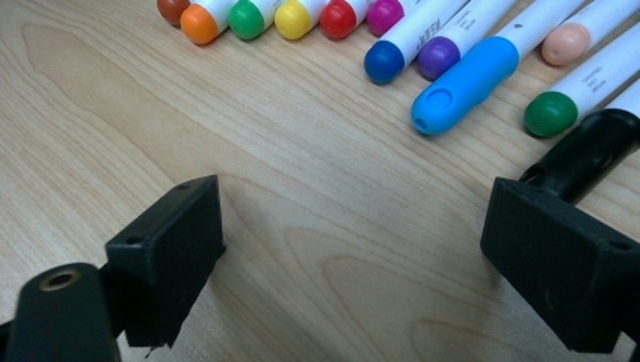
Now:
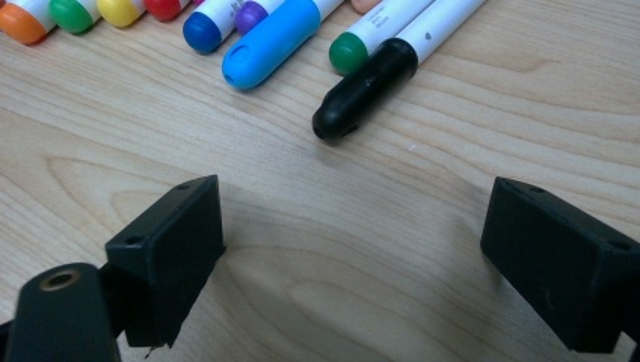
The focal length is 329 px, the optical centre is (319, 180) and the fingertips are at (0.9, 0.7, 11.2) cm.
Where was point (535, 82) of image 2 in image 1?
out of view
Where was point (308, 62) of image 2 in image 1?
[491, 113]
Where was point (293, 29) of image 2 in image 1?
[490, 78]
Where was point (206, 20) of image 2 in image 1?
[394, 51]
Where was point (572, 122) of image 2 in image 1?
out of view
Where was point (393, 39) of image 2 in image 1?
[615, 110]
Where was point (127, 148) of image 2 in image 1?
[299, 177]
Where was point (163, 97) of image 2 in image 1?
[335, 125]
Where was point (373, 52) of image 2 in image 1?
[585, 118]
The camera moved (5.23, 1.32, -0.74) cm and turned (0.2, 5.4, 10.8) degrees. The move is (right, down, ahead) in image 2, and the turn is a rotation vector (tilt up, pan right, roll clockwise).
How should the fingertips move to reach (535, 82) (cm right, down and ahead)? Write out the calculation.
Match in image 1: out of view, so can't triangulate
Depth by eye ≈ 13.1 cm
Right of the camera = (x - centre x) × depth / focal length = (535 - 319) × 13.1 / 329 = 8.6 cm
Down from the camera = (y - centre y) × depth / focal length = (82 - 180) × 13.1 / 329 = -3.9 cm
From the fingertips = (right, down, depth) - fingertips = (8.6, -3.9, 13.1) - (0.9, 0.7, 11.2) = (7.7, -4.6, 1.9) cm
Is that point where the fingertips would close? no
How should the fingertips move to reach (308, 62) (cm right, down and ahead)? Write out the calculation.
Match in image 1: (491, 113)
Lens distortion: small
With the camera's turn undone = (491, 113) rotated by (-0.2, -5.4, -10.8) degrees = (439, 90)
Parallax in x = 439 - 308 = 131 px
Pixels from centre = 439 - 319 = 120 px
Depth = (focal length × move right - pixels from centre × move ahead) / parallax = (329 × 5.23 - 120 × (-0.74)) / 131 = (1720.67 - (-88.8)) / 131 = 1809.47 / 131 = 13.8 cm
Right of the camera = (x - centre x) × depth / focal length = (308 - 319) × 13.8 / 329 = -0.5 cm
Down from the camera = (y - centre y) × depth / focal length = (62 - 180) × 13.8 / 329 = -4.9 cm
From the fingertips = (right, down, depth) - fingertips = (-0.5, -4.9, 13.8) - (0.9, 0.7, 11.2) = (-1.4, -5.6, 2.6) cm
Is that point where the fingertips would close? no
